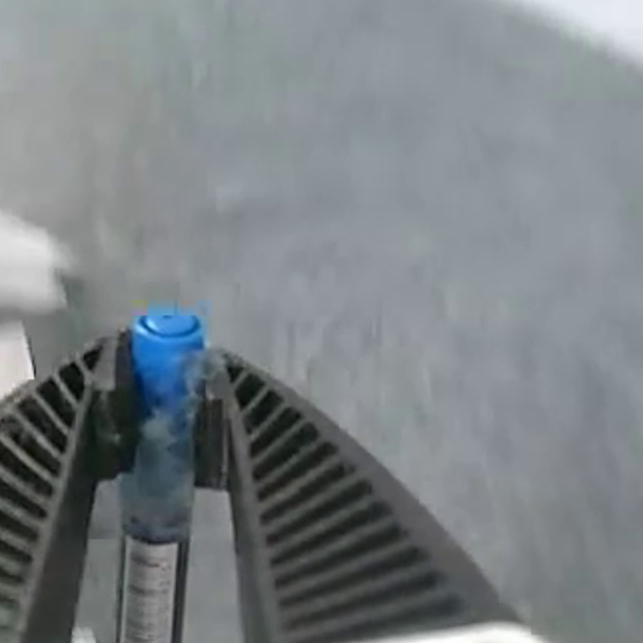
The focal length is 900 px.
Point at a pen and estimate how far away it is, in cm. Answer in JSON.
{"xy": [148, 602], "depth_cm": 13.4}
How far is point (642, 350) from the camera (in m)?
0.357
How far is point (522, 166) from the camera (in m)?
0.411
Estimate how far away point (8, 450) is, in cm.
10.5
